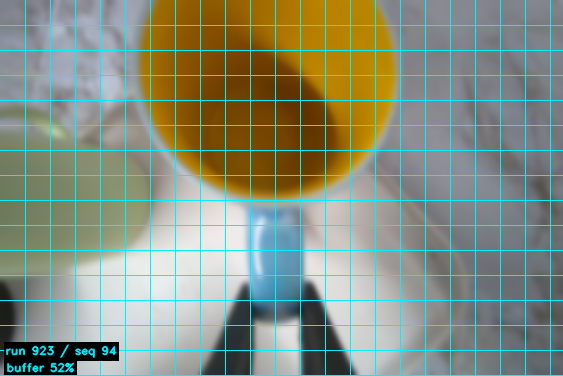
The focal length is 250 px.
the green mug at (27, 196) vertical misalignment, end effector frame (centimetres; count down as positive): -1.9
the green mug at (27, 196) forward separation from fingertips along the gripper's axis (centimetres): 3.5
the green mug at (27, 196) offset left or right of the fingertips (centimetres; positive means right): -11.6
